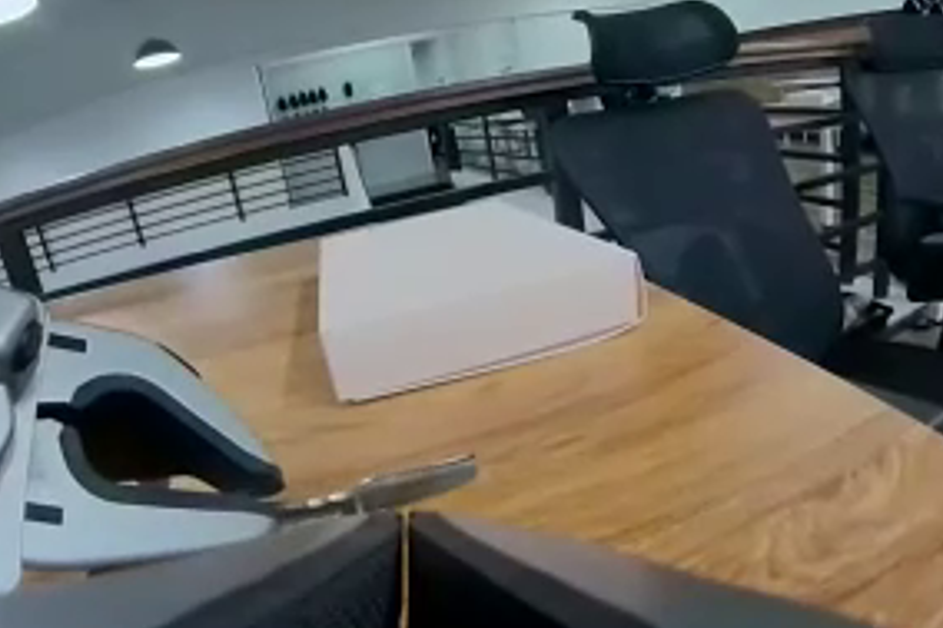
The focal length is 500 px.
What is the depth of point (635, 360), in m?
0.33
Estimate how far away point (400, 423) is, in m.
0.32
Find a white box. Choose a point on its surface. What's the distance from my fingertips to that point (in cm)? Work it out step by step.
Where the fingertips would meet: pixel (374, 501), depth: about 10.7 cm
White box: pixel (466, 290), depth: about 35.4 cm
Ahead = object depth - fingertip depth = 35.4 - 10.7 = 24.7 cm
Right of the fingertips: about 5.0 cm
Down from the fingertips: about -3.6 cm
Total distance = sqrt(ahead^2 + right^2 + down^2) = sqrt(24.7^2 + 5.0^2 + (-3.6)^2) = 25.5 cm
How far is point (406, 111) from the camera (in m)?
1.02
